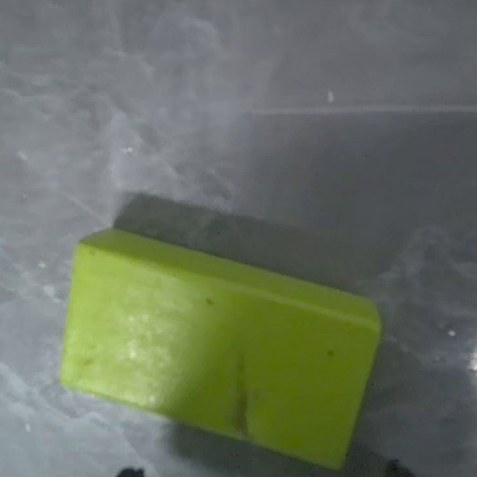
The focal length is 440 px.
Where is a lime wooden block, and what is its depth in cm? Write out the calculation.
Position in the image: (211, 341)
Edges: (69, 304), (365, 387)
Apparent span = sqrt((365 - 69)**2 + (387 - 304)**2) = 307 px
Actual span ~ 5.9 cm
Distance from the camera = focal length * actual span / apparent span = 440 * 5.9 / 307 = 8.5 cm
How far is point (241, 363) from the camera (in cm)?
8.4
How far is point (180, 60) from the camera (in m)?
0.088
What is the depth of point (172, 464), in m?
0.109
